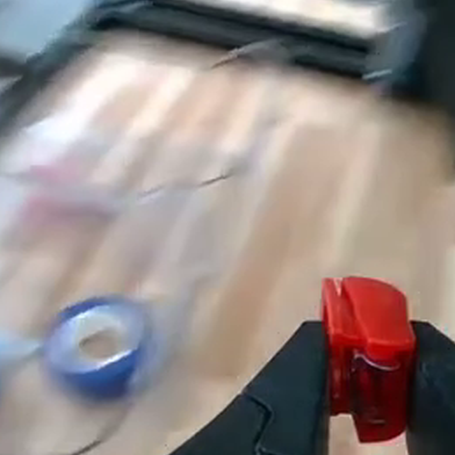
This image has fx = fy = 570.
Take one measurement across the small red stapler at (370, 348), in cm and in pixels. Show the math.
True size ~ 3.1 cm
Edges: (364, 278), (379, 441)
Apparent size = sqrt((379 - 364)**2 + (441 - 278)**2) = 164 px
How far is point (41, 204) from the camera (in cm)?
45.9
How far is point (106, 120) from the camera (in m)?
0.54
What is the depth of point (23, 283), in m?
0.41
